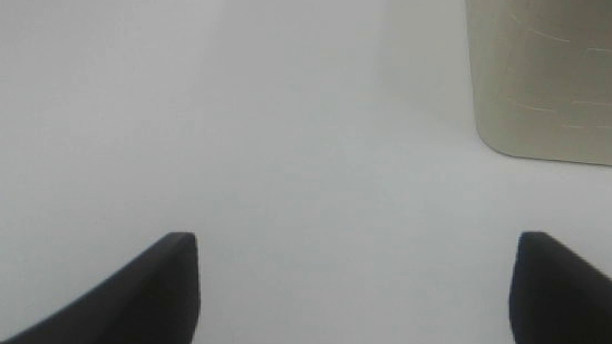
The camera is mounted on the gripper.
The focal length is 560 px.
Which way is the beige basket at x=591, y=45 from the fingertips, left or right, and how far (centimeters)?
14.6 centimeters right.
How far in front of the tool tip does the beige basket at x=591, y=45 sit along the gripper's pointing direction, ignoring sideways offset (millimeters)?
About 229 millimeters.
